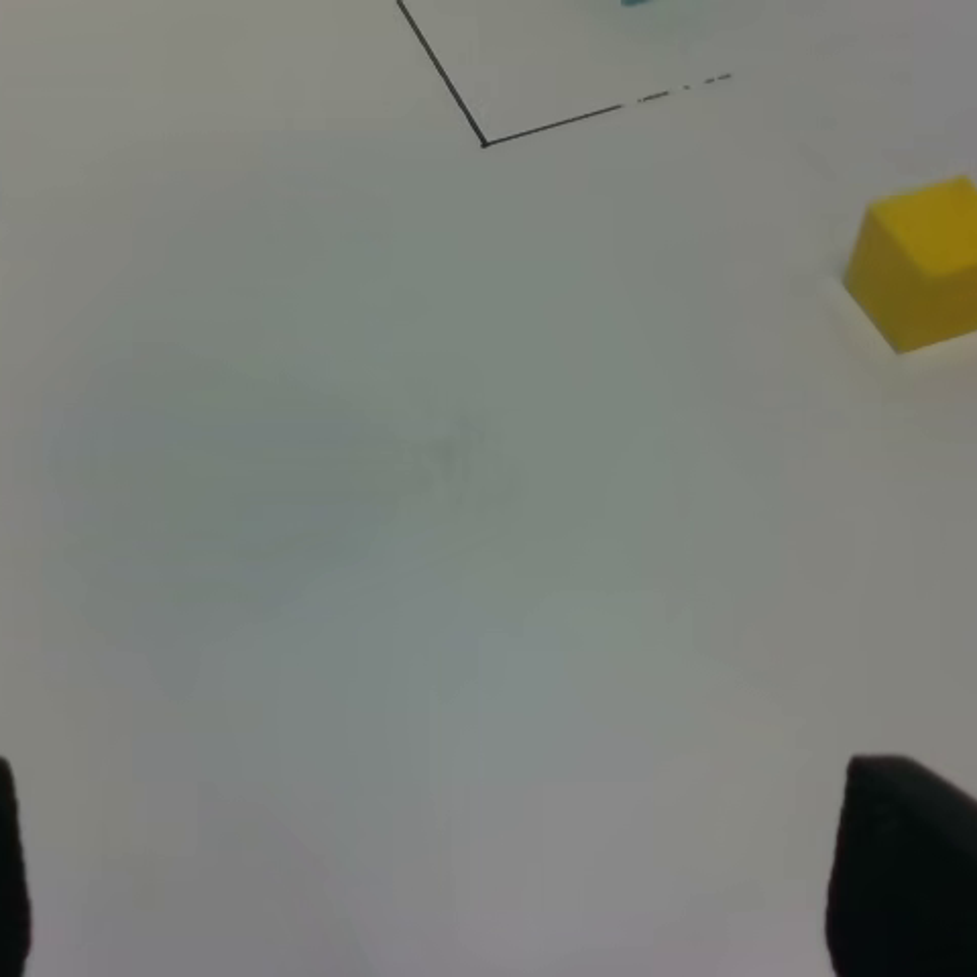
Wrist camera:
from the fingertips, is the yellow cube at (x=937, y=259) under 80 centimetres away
Yes.
